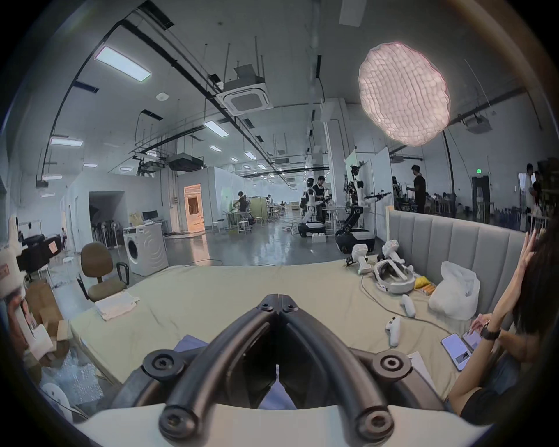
1. How far is point [370, 163] beyond point [394, 218] as seen from the camera?
[a] 4.16 m
[b] 2.14 m
[c] 8.07 m
[d] 15.64 m
b
2. By how much does the camera's distance to point [200, 163] exceed its distance to point [249, 241]?
[a] 2.18 m
[b] 1.53 m
a
3. How far is it from point [249, 241] over to point [270, 78]?
[a] 5.26 m
[b] 10.51 m
a
4. Between point [340, 296] and point [270, 78], which is further from where the shot was taken?
[a] point [270, 78]
[b] point [340, 296]
a
5. Work out how far point [353, 236] is from the camera's viewpoint.
[a] 1.29 m
[b] 0.64 m
[c] 2.60 m
c
